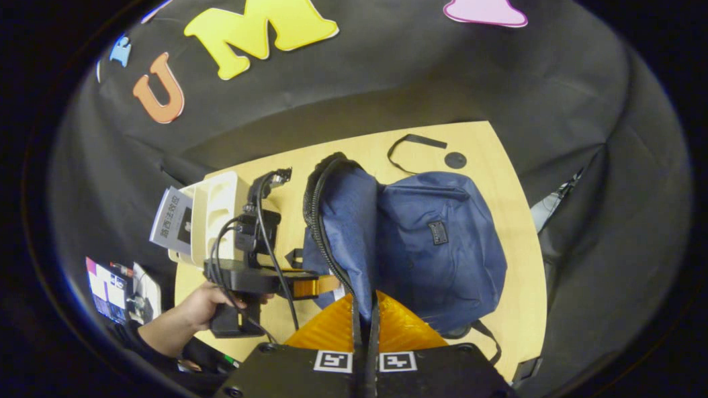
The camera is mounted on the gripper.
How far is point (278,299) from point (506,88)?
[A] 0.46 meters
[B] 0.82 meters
B
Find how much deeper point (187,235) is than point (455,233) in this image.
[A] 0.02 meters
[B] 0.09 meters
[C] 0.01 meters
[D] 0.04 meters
B
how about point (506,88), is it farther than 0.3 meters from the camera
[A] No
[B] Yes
B
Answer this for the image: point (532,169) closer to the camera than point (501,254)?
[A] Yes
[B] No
B
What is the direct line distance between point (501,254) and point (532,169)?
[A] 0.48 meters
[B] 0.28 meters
A
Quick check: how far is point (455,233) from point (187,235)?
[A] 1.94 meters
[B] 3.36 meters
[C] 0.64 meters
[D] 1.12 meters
C
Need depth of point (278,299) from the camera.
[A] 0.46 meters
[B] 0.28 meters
A
